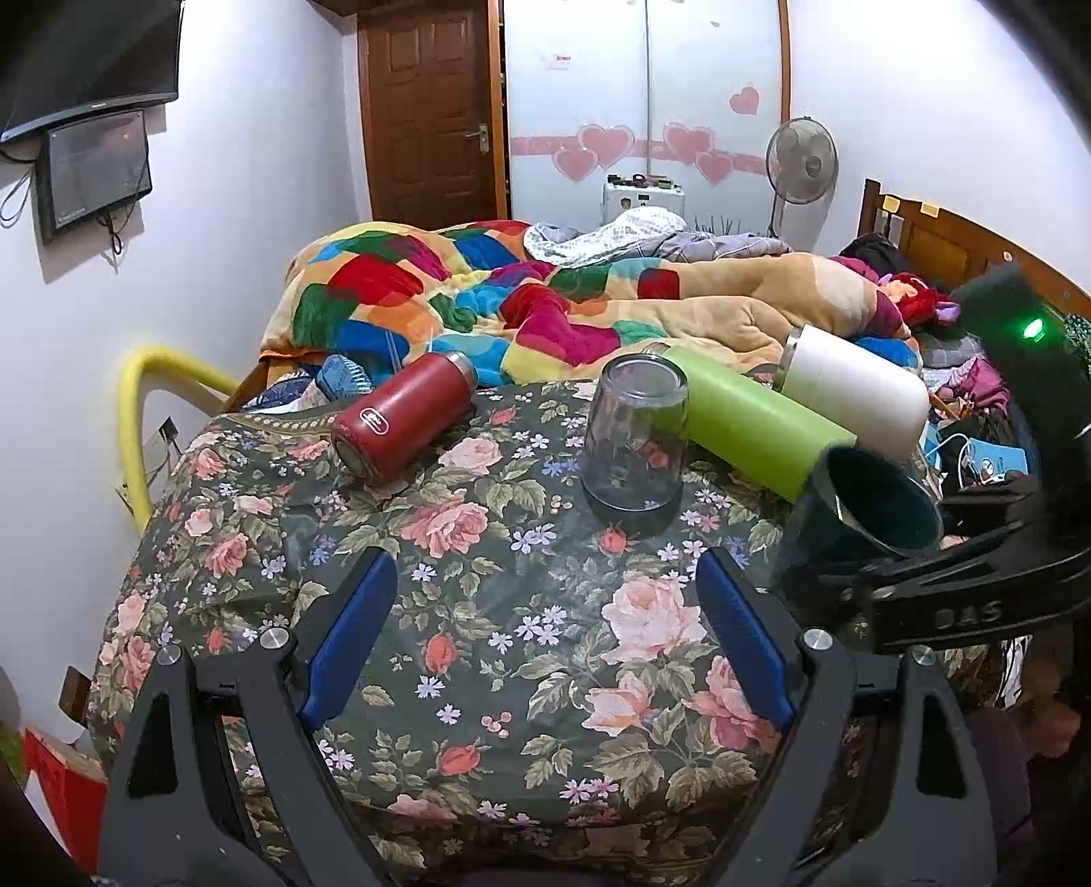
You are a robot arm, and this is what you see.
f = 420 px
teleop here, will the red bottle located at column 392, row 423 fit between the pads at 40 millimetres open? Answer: no
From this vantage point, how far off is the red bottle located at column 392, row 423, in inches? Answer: 10.9 inches
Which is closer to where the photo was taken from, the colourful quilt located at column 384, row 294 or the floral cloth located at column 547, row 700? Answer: the floral cloth
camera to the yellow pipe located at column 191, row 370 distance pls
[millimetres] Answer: 935 millimetres
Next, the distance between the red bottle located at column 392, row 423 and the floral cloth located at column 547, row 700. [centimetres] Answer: 20.2 centimetres
